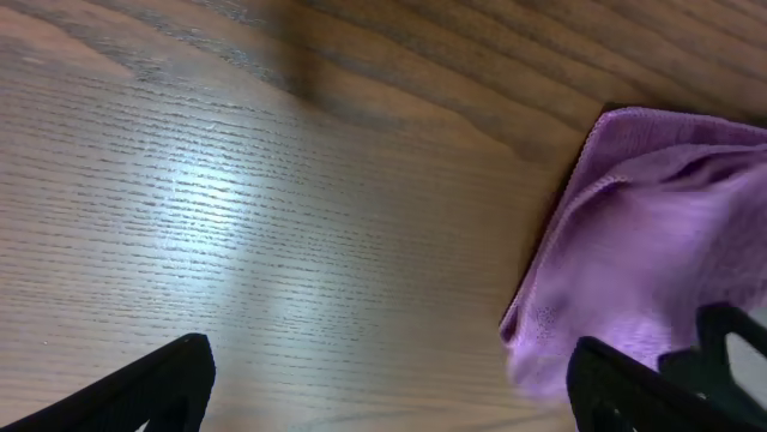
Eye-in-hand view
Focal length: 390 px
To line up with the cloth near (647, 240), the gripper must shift right.
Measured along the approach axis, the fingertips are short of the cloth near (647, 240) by 12.1 centimeters.
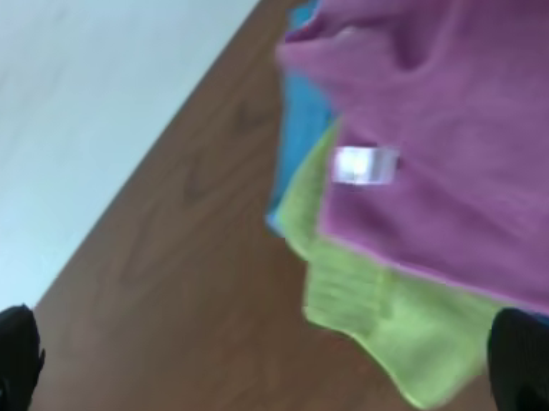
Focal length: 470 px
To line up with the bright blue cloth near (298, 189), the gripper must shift right.
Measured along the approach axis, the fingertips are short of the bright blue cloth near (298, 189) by 17.2 centimeters.
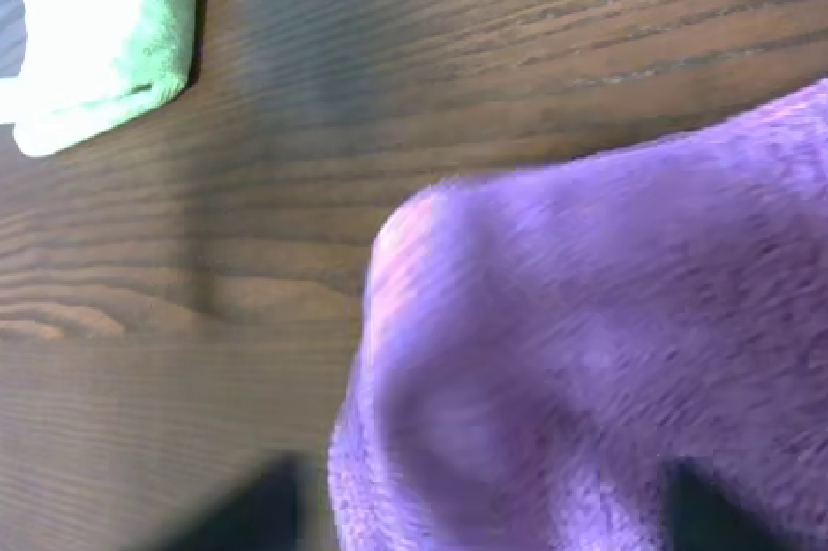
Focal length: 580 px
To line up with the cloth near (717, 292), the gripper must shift right.
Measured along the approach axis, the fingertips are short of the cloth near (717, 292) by 5.4 centimeters.
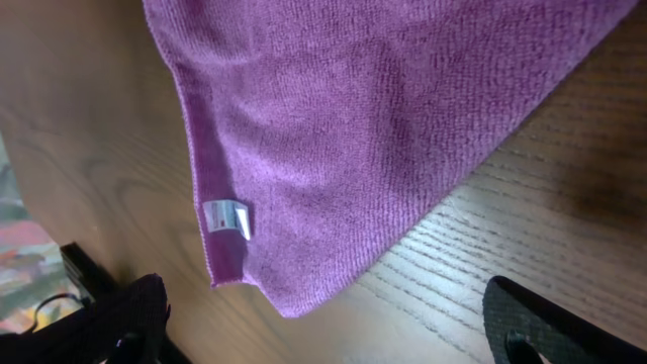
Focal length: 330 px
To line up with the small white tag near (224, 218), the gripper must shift left.
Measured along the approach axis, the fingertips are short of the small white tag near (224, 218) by 10.6 centimeters.
